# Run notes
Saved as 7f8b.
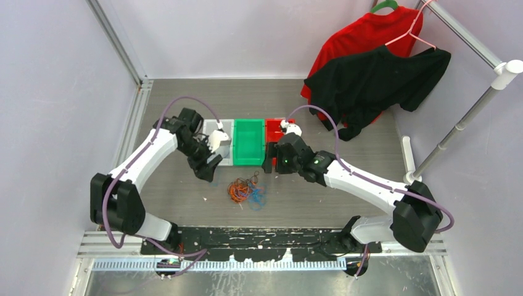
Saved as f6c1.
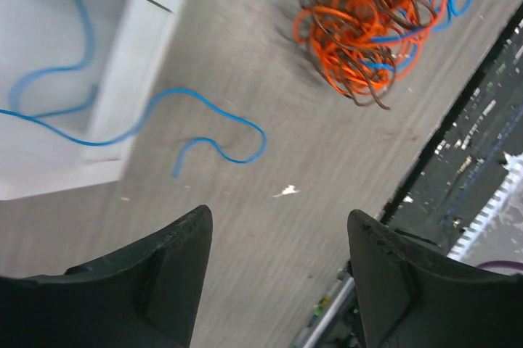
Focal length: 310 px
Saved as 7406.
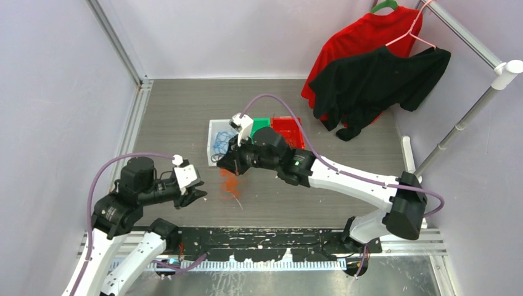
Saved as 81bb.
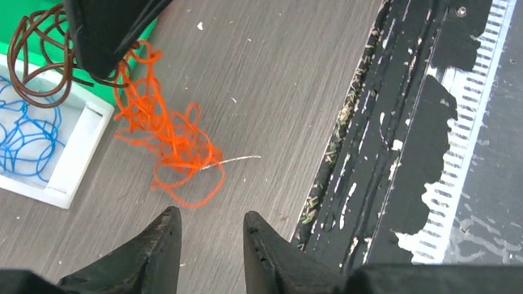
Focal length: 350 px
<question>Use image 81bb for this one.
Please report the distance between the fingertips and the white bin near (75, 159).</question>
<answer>The white bin near (75, 159) is 256 mm away.</answer>
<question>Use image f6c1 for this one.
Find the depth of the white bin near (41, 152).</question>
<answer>Depth: 162 mm.</answer>
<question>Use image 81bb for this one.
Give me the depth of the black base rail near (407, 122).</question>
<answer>I'd say 374 mm.</answer>
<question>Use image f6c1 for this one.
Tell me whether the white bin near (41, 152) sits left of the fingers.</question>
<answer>Yes</answer>
